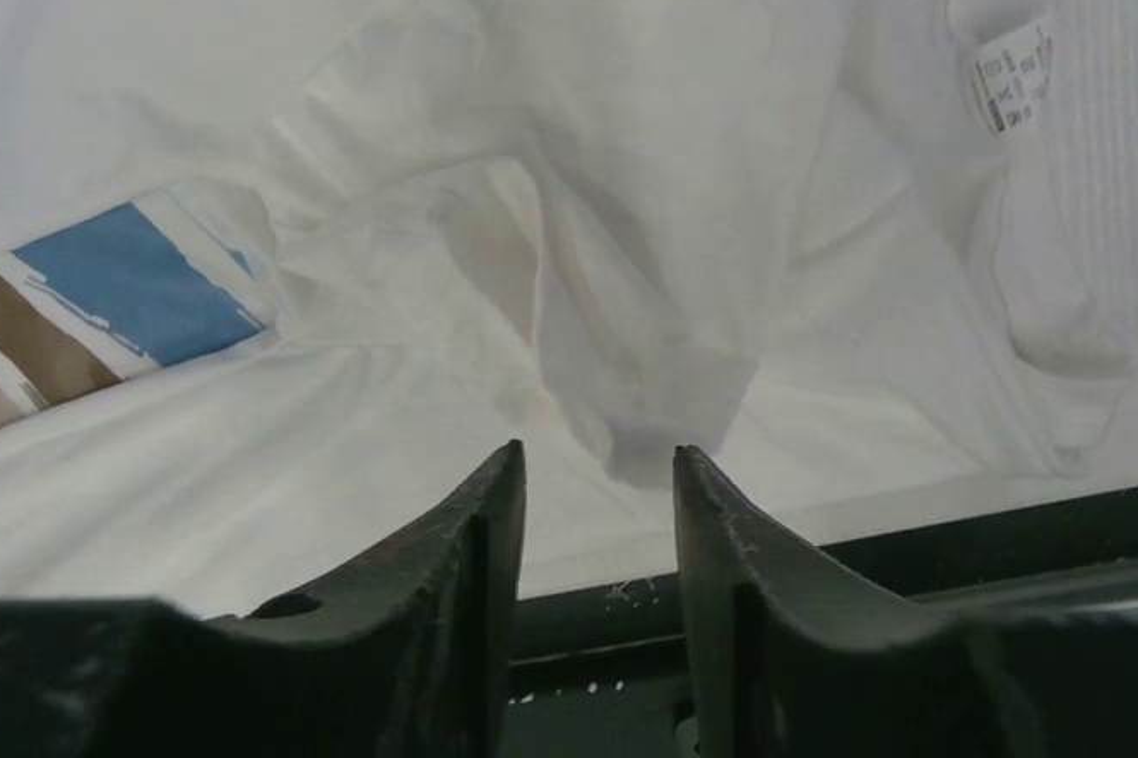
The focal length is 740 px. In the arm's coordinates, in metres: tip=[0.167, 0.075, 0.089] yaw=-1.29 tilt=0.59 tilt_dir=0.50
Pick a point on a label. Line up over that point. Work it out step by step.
Label: pixel (1012, 71)
Where the gripper would land: (639, 345)
Gap right in the image: about 0.095 m
Gap up in the image: about 0.079 m
Image right, in the arm's axes = (cos(yaw), sin(yaw)) = (cos(-1.29), sin(-1.29)) = (0.277, -0.961)
Image up, in the arm's axes = (-sin(yaw), cos(yaw)) = (0.961, 0.277)
Move = gap right * image right + gap up * image up = 0.095 * (0.277, -0.961) + 0.079 * (0.961, 0.277) = (0.102, -0.069) m
New position = tip + move = (0.167, 0.075) + (0.102, -0.069) = (0.269, 0.006) m
Distance to move = sqrt(0.102^2 + (-0.069)^2) = 0.123 m
Lined up before moving (within 0.02 m)? 0.123 >= 0.02, so no
